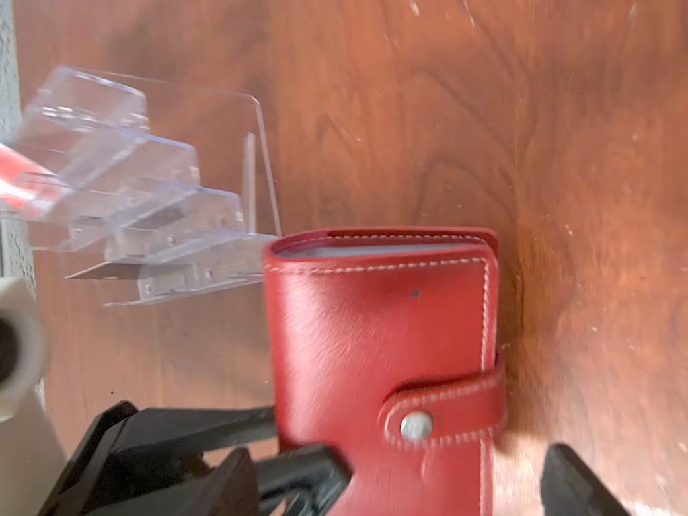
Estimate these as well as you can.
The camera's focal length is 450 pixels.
1. I need the width of the strap @ x=457, y=410. Use inches. Reply in plain English.
Approximately 0.8 inches.
2. What is the real-world size of the strap @ x=457, y=410 at its longest? Use inches. Reply in plain English.
1.6 inches.
3. What is the depth value of the strap @ x=457, y=410? Use inches. Reply in plain English.
Its depth is about 5.4 inches.
